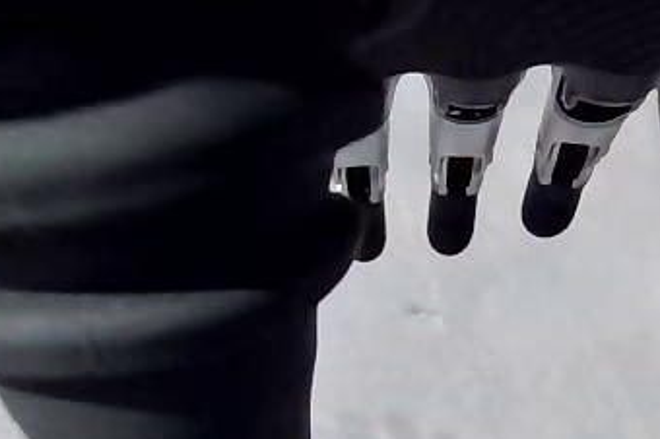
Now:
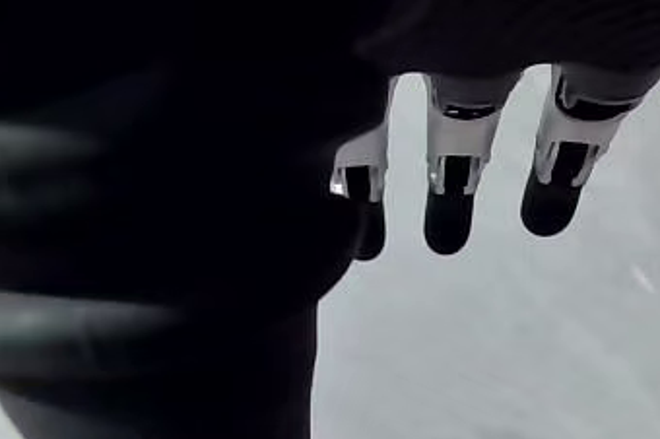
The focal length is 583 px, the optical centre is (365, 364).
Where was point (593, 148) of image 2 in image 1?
on the gripper
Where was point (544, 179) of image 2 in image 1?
on the gripper
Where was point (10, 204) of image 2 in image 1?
on the gripper
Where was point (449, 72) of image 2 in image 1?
on the gripper
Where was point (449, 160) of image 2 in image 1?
on the gripper
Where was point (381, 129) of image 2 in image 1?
on the gripper
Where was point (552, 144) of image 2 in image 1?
on the gripper
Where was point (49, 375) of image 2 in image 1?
on the gripper
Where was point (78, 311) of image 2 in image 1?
on the gripper
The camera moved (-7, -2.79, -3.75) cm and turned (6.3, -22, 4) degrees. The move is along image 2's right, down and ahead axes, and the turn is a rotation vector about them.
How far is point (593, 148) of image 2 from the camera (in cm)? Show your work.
Match in image 1: it moves with the camera, so can't triangulate
Depth by eye ≈ 14.2 cm
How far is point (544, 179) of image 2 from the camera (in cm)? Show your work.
Match in image 1: it moves with the camera, so can't triangulate
Depth by eye ≈ 15.7 cm
